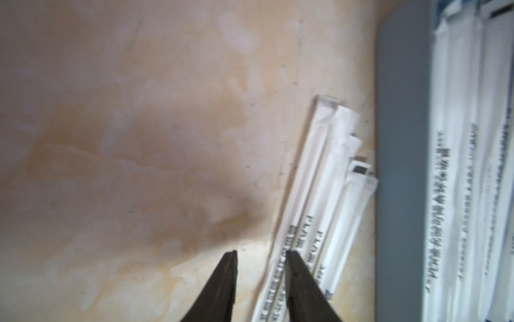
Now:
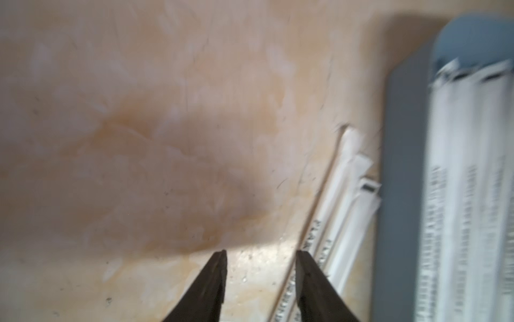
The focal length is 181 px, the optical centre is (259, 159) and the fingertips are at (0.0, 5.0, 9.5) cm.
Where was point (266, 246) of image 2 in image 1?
[252, 248]
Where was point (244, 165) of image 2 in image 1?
[213, 166]
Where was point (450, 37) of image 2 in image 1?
out of view
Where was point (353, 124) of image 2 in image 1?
[334, 98]
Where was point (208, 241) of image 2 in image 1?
[187, 253]
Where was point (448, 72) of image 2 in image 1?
[453, 12]
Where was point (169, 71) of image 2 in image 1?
[101, 69]
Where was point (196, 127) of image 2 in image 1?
[148, 132]
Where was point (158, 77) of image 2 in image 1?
[89, 78]
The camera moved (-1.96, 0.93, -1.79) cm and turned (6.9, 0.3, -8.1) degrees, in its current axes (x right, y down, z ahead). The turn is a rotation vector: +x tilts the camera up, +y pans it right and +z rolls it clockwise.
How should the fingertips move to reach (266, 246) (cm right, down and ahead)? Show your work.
Same point in image 1: (252, 248)
Lens distortion: small
Without the rotation = (252, 248) rotated by (-6.9, -0.3, 8.1) degrees = (236, 275)
Disparity in x = 236 − 266 = -30 px
Pixels from centre = 236 − 259 = -23 px
Depth = (focal length × move right − pixels from centre × move ahead) / disparity = (181 × (-1.96) − (-23) × (-1.79)) / (-30) = (-354.76 − 41.17) / (-30) = -395.93 / (-30) = 13.2 cm
Right of the camera ≈ 0.5 cm
Down from the camera ≈ 6.0 cm
Offset = (right, down, depth) − fingertips = (0.5, 6.0, 13.2) − (0.0, 5.0, 9.5) = (0.5, 1.0, 3.7) cm
Between the fingers? no
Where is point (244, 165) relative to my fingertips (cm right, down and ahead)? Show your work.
Same point in image 1: (213, 166)
Lens distortion: small
Without the rotation = (213, 166) rotated by (-6.9, -0.3, 8.1) degrees = (209, 181)
Disparity in x = 209 − 244 = -35 px
Pixels from centre = 209 − 259 = -50 px
Depth = (focal length × move right − pixels from centre × move ahead) / disparity = (181 × (-1.96) − (-50) × (-1.79)) / (-35) = (-354.76 − 89.5) / (-35) = -444.26 / (-35) = 12.7 cm
Right of the camera = (x − centre x) × depth / focal length = (244 − 259) × 12.7 / 181 = -1.1 cm
Down from the camera = (y − centre y) × depth / focal length = (165 − 159) × 12.7 / 181 = 0.4 cm
Offset = (right, down, depth) − fingertips = (-1.1, 0.4, 12.7) − (0.0, 5.0, 9.5) = (-1.1, -4.6, 3.2) cm
Between the fingers? no
